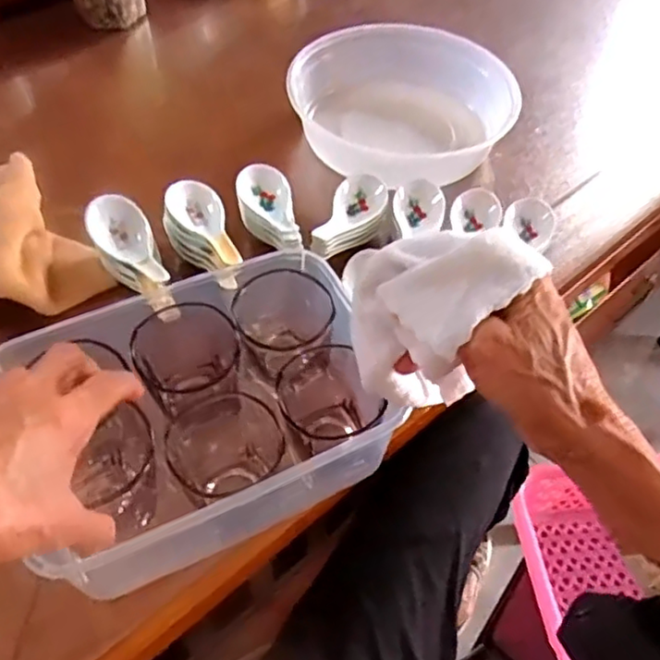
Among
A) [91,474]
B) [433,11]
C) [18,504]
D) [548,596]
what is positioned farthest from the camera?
[433,11]

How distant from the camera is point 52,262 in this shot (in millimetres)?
557

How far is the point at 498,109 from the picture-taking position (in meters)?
0.711

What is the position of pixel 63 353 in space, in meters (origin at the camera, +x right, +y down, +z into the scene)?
(-0.135, 0.012, 0.326)

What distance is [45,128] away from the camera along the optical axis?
2.416 ft

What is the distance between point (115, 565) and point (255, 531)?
0.312ft

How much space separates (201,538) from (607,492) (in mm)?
272

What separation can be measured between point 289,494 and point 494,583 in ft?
1.676

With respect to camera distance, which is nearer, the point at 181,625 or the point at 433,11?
the point at 181,625

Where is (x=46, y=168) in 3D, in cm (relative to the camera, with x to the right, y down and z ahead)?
(-32.1, -18.3, 72.9)

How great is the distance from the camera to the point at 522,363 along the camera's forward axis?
0.892ft

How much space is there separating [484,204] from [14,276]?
0.420 meters

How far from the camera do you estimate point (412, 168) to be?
647 millimetres

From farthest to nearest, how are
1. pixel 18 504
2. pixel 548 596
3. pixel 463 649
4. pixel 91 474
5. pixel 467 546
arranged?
pixel 463 649
pixel 548 596
pixel 467 546
pixel 91 474
pixel 18 504

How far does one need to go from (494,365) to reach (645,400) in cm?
113.0

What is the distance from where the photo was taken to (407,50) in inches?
28.04

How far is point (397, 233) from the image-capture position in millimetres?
590

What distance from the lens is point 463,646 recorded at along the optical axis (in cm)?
77.6

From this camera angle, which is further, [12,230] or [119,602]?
[12,230]

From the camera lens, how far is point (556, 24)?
85.6 cm

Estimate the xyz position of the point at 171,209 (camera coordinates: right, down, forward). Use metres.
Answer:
(-0.140, -0.106, 0.567)

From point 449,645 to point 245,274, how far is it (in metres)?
0.332
